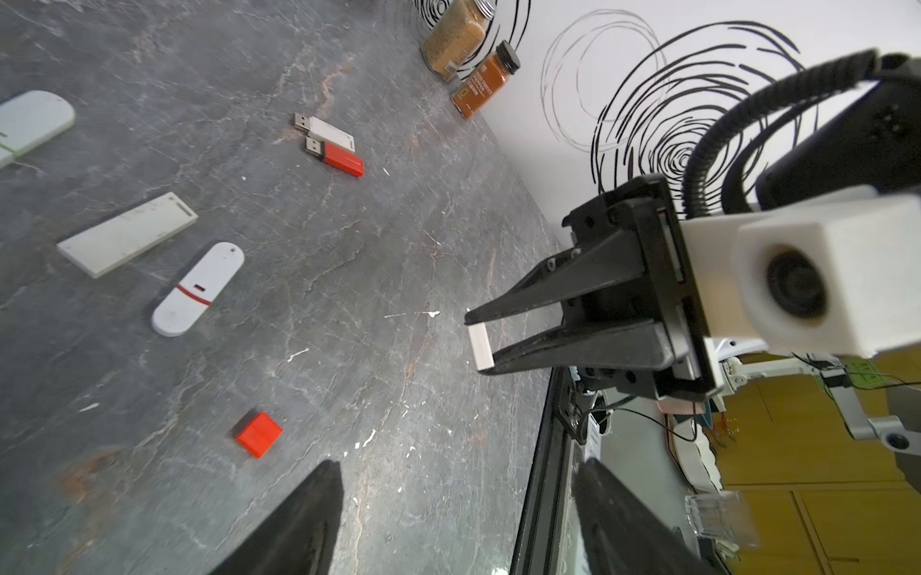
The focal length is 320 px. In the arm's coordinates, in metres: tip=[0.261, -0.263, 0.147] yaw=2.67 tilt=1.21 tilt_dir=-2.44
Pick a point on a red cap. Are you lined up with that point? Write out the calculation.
Red cap: at (259, 434)
Where the gripper would land if lowered vertically: (278, 491)
Error right in the picture: about -0.019 m
Error up in the picture: about 0.025 m
Picture right, in the arm's axes = (cos(yaw), sin(yaw)) = (cos(2.67), sin(2.67)) = (-0.891, 0.454)
Picture up, in the arm's axes = (-sin(yaw), cos(yaw)) = (-0.454, -0.891)
Move = error right * picture right + error up * picture up = -0.019 * (-0.891, 0.454) + 0.025 * (-0.454, -0.891) = (0.006, -0.031) m
Goal = tip + move = (0.261, -0.263) + (0.006, -0.031) = (0.267, -0.294) m
Length of the move = sqrt(0.006^2 + (-0.031)^2) = 0.032 m
Lined up (within 0.02 m)? 0.032 >= 0.02, so no
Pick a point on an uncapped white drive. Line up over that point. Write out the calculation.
Uncapped white drive: at (330, 131)
Where the gripper would land if lowered vertically: (278, 491)
Error right in the picture: about -0.034 m, after correcting for the viewing angle (in raw pixels, the point is right of the landing spot)
Error up in the picture: about 0.265 m
Picture right, in the arm's axes = (cos(yaw), sin(yaw)) = (cos(2.67), sin(2.67)) = (-0.891, 0.454)
Picture up, in the arm's axes = (-sin(yaw), cos(yaw)) = (-0.454, -0.891)
Move = error right * picture right + error up * picture up = -0.034 * (-0.891, 0.454) + 0.265 * (-0.454, -0.891) = (-0.090, -0.252) m
Goal = tip + move = (0.261, -0.263) + (-0.090, -0.252) = (0.171, -0.515) m
Length of the move = sqrt((-0.090)^2 + (-0.252)^2) = 0.268 m
Lined up already (within 0.02 m)? 0.268 >= 0.02, so no
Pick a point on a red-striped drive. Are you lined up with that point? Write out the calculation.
Red-striped drive: at (196, 289)
Where the gripper would land if lowered vertically: (278, 491)
Error right in the picture: about -0.072 m
Error up in the picture: about 0.089 m
Picture right, in the arm's axes = (cos(yaw), sin(yaw)) = (cos(2.67), sin(2.67)) = (-0.891, 0.454)
Picture up, in the arm's axes = (-sin(yaw), cos(yaw)) = (-0.454, -0.891)
Move = error right * picture right + error up * picture up = -0.072 * (-0.891, 0.454) + 0.089 * (-0.454, -0.891) = (0.024, -0.112) m
Goal = tip + move = (0.261, -0.263) + (0.024, -0.112) = (0.285, -0.375) m
Length of the move = sqrt(0.024^2 + (-0.112)^2) = 0.115 m
Lined up (within 0.02 m)? 0.115 >= 0.02, so no
